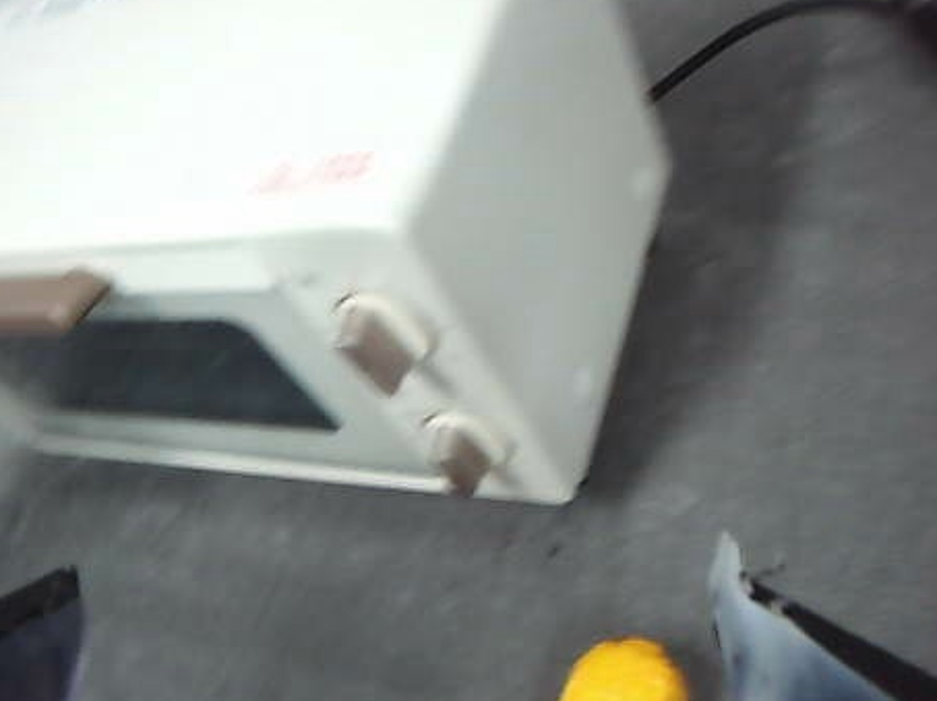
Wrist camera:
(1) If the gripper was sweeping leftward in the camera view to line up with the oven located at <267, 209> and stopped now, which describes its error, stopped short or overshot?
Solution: stopped short
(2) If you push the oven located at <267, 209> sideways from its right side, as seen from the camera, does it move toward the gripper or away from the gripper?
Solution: away from the gripper
